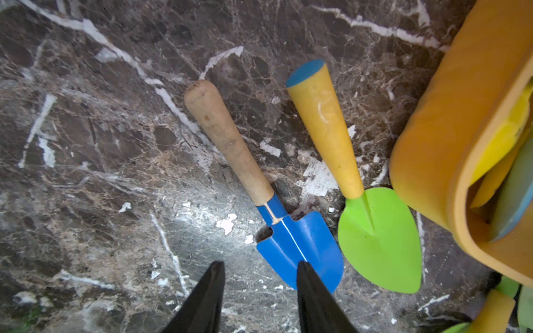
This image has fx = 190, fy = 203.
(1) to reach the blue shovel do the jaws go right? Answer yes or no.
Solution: yes
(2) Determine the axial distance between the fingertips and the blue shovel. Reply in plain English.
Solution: Counting only the direction the gripper points, the blue shovel is ahead of the jaw tips by 5.2 centimeters.
